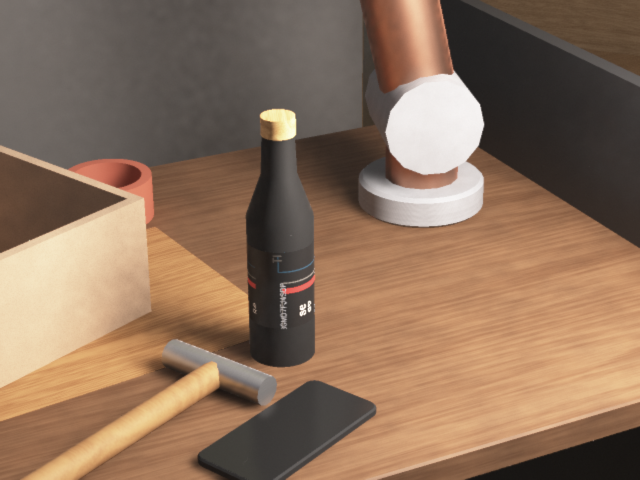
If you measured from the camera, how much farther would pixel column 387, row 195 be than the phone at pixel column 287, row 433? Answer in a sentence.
The front-to-back separation from the phone at pixel column 287, row 433 back to pixel column 387, row 195 is 38 centimeters.
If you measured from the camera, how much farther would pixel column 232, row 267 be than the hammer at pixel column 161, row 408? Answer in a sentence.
The front-to-back separation from the hammer at pixel column 161, row 408 back to pixel column 232, row 267 is 29 centimeters.
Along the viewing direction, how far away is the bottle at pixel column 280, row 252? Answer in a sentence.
The bottle at pixel column 280, row 252 has a depth from the camera of 128 centimeters.
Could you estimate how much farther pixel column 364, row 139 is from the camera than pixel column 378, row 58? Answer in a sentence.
The extra depth of pixel column 364, row 139 over pixel column 378, row 58 is 28 centimeters.
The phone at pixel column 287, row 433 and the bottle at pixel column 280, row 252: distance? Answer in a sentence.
The Euclidean distance from the phone at pixel column 287, row 433 to the bottle at pixel column 280, row 252 measures 16 centimeters.
